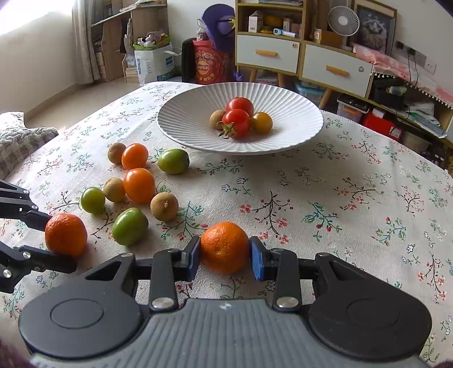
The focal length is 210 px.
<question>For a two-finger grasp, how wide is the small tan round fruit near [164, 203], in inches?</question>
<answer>I'd put it at 0.9 in.</answer>
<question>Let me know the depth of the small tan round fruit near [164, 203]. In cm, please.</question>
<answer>Roughly 16.8 cm.</answer>
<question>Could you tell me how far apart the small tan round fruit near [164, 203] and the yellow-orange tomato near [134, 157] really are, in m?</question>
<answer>Just about 0.085 m.</answer>
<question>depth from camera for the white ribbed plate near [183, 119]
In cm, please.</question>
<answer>It's 25.8 cm away.</answer>
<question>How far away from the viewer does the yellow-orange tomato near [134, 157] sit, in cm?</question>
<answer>The camera is 21.7 cm from the yellow-orange tomato near [134, 157].</answer>
